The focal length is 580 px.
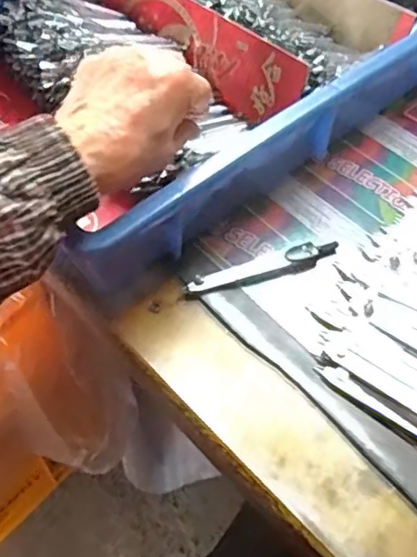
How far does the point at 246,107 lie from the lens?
0.46m

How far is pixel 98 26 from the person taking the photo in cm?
46.1

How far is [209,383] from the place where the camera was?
36.3 cm

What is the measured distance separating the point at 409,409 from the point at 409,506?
0.05 meters

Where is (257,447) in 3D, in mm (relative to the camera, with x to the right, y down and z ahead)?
(27, 94, 338)

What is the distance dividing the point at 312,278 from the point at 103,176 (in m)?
0.17

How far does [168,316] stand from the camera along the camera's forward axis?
1.267 feet

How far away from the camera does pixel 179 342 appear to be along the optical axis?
0.38m

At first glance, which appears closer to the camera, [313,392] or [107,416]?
[313,392]

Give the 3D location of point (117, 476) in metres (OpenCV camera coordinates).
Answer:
(-0.147, 0.316, 0.968)

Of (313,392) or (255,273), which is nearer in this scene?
(313,392)

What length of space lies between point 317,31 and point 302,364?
0.30 meters

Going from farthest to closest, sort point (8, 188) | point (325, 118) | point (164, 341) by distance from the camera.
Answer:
1. point (325, 118)
2. point (164, 341)
3. point (8, 188)

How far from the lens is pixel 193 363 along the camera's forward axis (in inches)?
14.58

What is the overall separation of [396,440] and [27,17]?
40.8 centimetres

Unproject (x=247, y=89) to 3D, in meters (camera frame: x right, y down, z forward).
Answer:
(0.031, -0.149, 0.453)

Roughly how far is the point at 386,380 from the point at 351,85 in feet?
0.66

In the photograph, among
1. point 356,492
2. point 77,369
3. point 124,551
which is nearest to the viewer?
point 356,492

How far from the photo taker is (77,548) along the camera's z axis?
35.60 inches

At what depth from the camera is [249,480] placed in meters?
0.34

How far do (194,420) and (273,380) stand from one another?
0.05 m

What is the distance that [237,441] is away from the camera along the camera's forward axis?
1.121 feet

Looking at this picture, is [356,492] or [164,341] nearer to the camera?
[356,492]
